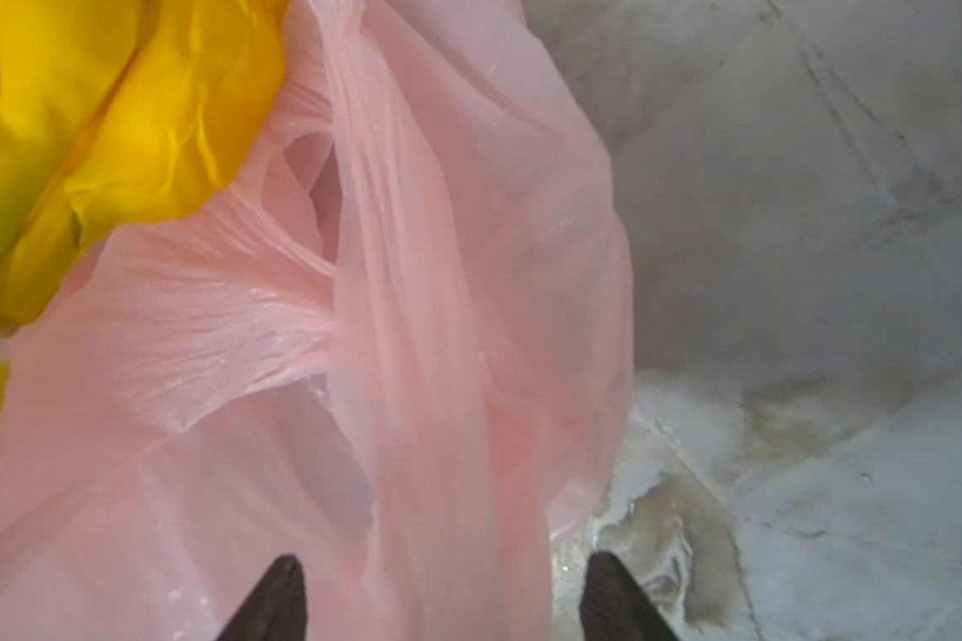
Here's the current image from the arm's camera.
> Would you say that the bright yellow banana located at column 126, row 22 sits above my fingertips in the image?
yes
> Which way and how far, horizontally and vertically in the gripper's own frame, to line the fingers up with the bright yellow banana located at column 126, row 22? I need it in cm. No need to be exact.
left 7 cm and up 8 cm
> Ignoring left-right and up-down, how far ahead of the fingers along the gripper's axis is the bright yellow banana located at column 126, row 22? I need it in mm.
59 mm
